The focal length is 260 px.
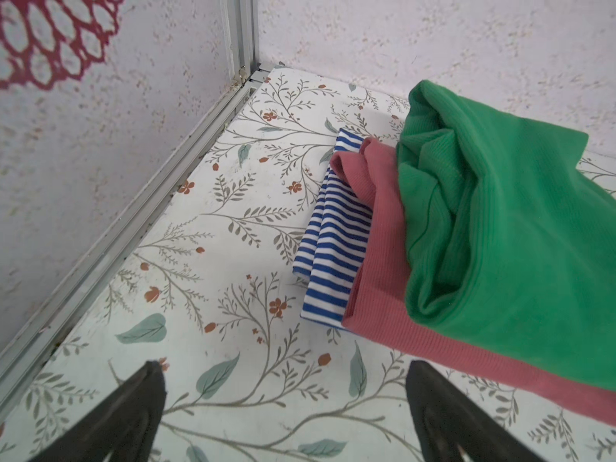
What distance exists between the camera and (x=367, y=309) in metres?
0.149

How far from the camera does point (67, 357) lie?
0.163 metres

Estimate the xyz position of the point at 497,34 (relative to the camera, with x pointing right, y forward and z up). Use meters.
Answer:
(0.204, 0.291, 0.198)

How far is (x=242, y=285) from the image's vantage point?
0.200 metres

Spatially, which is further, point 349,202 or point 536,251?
point 349,202

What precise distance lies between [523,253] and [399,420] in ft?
0.394

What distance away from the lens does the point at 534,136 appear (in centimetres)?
18.9

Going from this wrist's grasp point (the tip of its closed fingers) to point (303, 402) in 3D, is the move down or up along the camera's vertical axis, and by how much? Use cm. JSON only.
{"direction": "down", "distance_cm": 5.3}

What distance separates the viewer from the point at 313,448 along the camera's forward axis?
0.510ft

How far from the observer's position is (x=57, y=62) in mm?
178

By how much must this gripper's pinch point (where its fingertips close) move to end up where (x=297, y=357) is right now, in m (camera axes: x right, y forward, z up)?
(-0.001, 0.085, -0.031)

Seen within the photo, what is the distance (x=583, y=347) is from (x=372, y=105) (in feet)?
0.956

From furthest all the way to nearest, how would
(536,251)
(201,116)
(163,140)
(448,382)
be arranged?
(201,116), (163,140), (536,251), (448,382)

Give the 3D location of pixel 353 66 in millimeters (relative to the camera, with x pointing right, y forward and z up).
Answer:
(60, 354, 209)

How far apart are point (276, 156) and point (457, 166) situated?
179 mm

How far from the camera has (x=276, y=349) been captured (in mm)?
180

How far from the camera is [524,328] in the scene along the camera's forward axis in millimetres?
113

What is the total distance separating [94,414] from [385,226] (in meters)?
0.151

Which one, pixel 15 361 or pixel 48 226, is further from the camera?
pixel 48 226

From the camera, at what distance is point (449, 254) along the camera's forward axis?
0.413 ft

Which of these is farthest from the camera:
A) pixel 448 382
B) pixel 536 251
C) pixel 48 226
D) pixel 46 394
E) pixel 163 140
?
pixel 163 140

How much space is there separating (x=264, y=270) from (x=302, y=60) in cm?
30.3

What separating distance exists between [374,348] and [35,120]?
291 mm

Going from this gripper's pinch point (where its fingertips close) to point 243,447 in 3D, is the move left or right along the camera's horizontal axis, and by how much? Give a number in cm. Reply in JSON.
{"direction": "left", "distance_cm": 3.1}

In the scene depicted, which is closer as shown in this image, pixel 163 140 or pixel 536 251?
pixel 536 251

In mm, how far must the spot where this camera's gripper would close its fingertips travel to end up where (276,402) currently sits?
89

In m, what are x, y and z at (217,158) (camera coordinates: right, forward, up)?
(-0.096, 0.264, 0.070)
